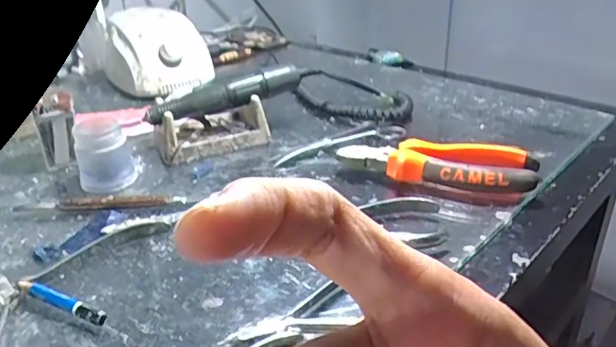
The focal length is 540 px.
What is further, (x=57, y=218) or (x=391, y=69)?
(x=391, y=69)

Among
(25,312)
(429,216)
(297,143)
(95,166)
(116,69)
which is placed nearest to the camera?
(25,312)

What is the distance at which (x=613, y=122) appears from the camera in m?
0.517

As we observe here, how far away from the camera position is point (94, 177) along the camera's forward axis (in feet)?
1.400

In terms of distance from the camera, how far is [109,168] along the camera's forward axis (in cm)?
42.8

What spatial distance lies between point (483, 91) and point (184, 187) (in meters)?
0.341

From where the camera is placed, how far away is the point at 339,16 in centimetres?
111.0

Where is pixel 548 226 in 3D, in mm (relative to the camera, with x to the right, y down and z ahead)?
(167, 37, 371)

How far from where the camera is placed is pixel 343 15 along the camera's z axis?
1100 millimetres

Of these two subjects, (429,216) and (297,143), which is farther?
(297,143)

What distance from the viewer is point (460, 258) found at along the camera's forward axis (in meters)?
0.340

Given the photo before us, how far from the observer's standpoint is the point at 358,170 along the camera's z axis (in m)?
0.437

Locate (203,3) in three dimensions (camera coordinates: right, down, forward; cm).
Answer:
(-17.3, -28.2, 88.6)

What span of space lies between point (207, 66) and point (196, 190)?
248 millimetres

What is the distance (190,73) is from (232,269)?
33.9 centimetres

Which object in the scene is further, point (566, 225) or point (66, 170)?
point (66, 170)

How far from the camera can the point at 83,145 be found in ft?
1.377

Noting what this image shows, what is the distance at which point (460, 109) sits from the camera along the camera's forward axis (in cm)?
55.9

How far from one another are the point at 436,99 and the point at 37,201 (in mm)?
404

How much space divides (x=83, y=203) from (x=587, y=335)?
2.532 ft

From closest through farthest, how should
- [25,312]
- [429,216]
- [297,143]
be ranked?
[25,312] < [429,216] < [297,143]

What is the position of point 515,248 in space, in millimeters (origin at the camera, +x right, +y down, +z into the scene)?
(137, 49, 354)

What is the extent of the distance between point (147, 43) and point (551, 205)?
1.460 feet
